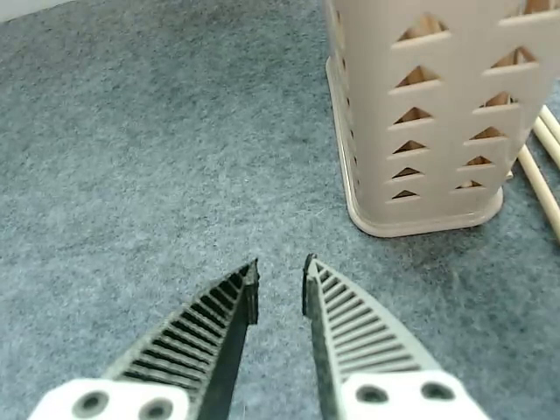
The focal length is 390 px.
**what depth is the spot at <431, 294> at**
Roughly 17.2 cm.

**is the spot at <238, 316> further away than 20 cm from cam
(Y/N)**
N.

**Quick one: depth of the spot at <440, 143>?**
It's 14.0 cm away.

